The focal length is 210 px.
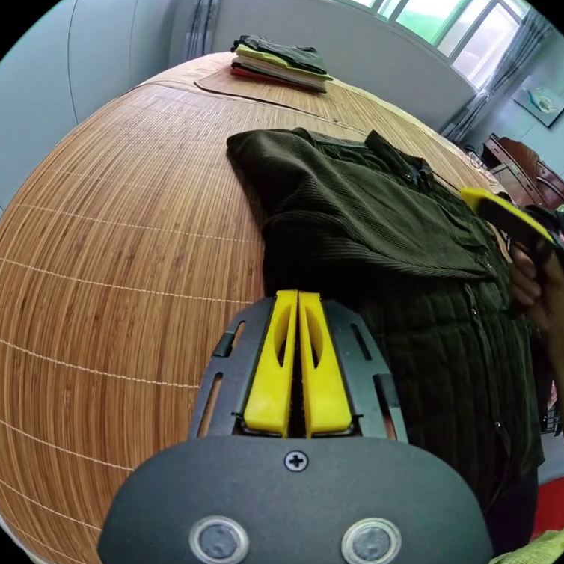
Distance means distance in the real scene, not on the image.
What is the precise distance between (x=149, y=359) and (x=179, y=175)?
0.660 feet

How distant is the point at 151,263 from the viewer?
16.4 cm

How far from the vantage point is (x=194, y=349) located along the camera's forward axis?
0.481ft

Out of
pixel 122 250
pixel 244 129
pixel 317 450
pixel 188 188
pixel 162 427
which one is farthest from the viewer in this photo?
pixel 244 129

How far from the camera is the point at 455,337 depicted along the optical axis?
20.8 centimetres

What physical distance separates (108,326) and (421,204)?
0.46 meters

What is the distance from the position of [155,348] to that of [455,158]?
59.31 inches

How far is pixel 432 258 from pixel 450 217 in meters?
0.18

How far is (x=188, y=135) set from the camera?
0.26 meters

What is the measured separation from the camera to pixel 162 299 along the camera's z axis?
15.5cm

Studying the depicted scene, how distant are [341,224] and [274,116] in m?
0.34

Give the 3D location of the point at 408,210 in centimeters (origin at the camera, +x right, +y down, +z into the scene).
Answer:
(20.0, -11.8, 29.2)

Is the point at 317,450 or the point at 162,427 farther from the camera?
the point at 162,427

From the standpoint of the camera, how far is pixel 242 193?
23.1 centimetres

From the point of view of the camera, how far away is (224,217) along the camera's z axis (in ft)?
0.69

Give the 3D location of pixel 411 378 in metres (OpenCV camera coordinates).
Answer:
(0.124, 0.091, 0.166)

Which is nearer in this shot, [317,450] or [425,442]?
[317,450]

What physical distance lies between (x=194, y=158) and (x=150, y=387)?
10.18 inches

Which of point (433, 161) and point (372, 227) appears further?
point (433, 161)

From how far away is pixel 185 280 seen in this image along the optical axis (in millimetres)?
168

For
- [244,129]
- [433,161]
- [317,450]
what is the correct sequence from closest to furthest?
[317,450], [244,129], [433,161]

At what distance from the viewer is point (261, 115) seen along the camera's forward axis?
34.1 centimetres

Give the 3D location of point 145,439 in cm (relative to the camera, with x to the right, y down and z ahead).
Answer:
(-9.9, 10.8, 10.4)
